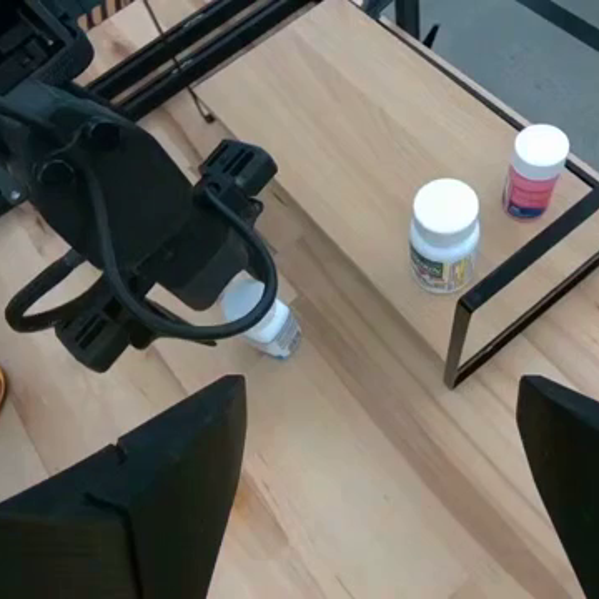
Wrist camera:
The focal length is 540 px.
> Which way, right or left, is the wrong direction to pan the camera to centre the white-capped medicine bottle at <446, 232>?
left
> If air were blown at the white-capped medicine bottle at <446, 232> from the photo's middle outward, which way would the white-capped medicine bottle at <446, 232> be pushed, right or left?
right
